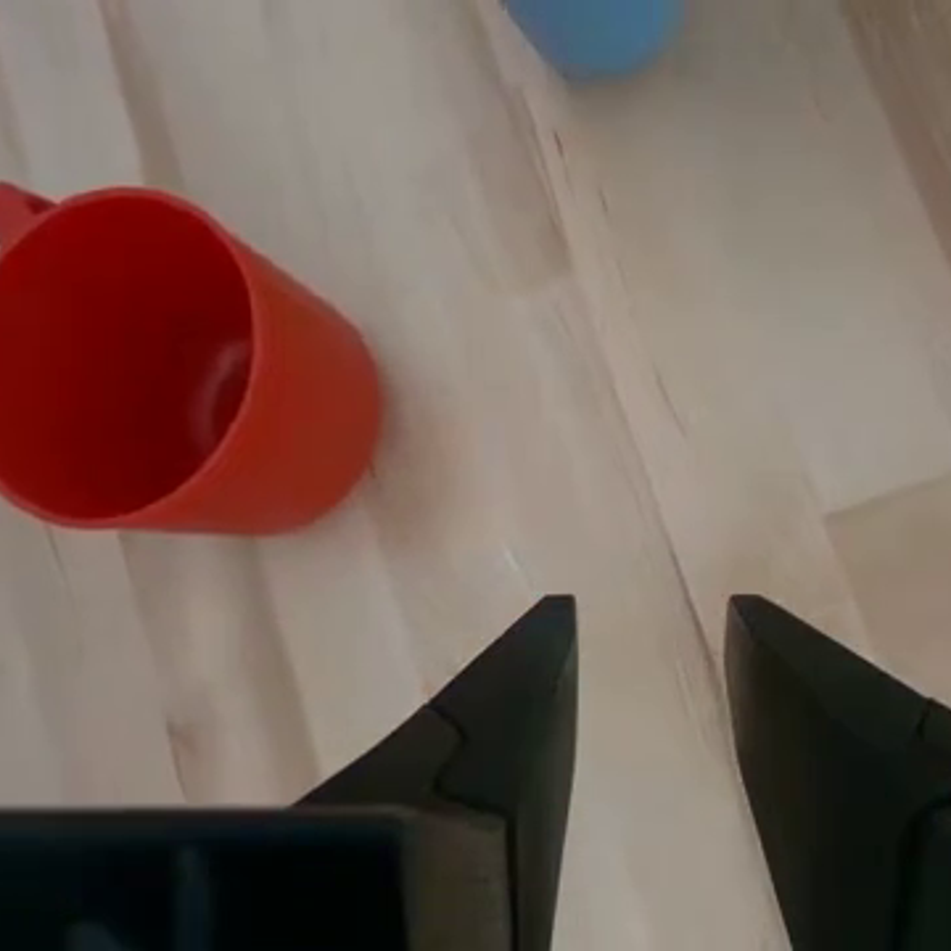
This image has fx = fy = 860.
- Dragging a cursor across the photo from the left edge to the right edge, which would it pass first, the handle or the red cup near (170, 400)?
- The handle.
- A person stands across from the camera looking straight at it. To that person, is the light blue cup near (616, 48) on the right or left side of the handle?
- Left.
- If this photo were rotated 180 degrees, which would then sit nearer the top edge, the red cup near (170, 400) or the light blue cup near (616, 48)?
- The red cup.
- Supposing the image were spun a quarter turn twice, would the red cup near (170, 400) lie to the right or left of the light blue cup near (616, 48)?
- Right.
